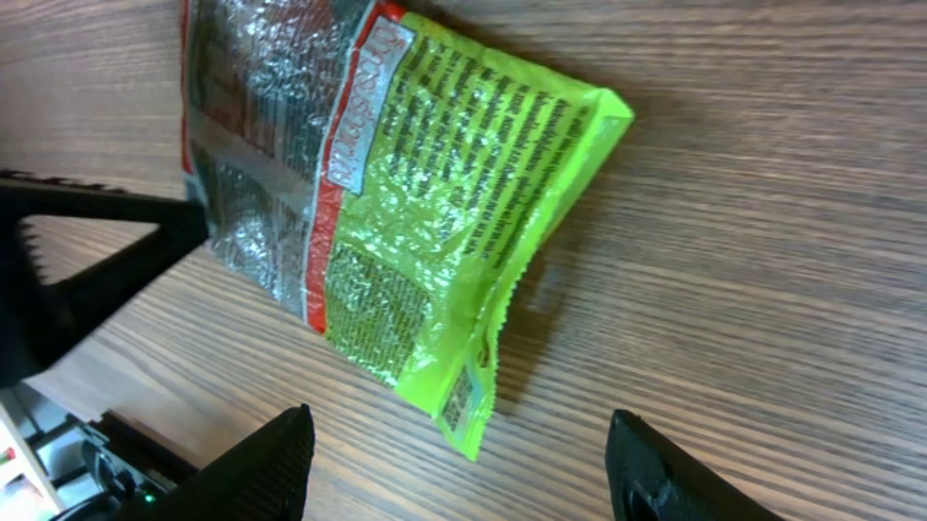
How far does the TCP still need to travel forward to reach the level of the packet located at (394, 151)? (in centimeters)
6.7 cm

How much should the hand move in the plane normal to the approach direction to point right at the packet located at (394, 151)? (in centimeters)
1.9 cm to the left, 4.3 cm up

